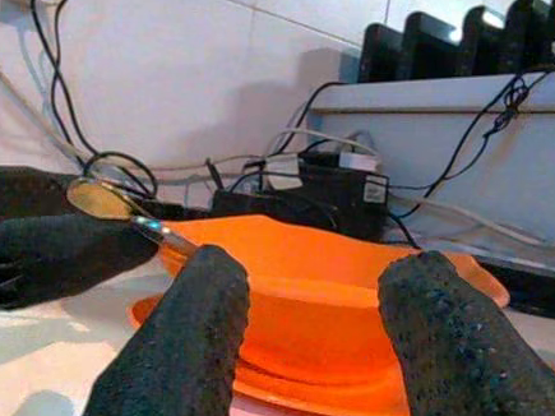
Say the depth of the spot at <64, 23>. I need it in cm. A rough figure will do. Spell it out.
sixty-four centimetres
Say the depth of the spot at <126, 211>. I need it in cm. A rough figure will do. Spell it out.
seventeen centimetres
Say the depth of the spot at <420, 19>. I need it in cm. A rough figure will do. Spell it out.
seventy-five centimetres
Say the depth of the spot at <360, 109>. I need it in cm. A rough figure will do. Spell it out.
seventy-eight centimetres
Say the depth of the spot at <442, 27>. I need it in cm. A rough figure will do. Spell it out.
seventy-seven centimetres
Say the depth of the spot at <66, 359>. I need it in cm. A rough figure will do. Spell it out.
twenty-five centimetres
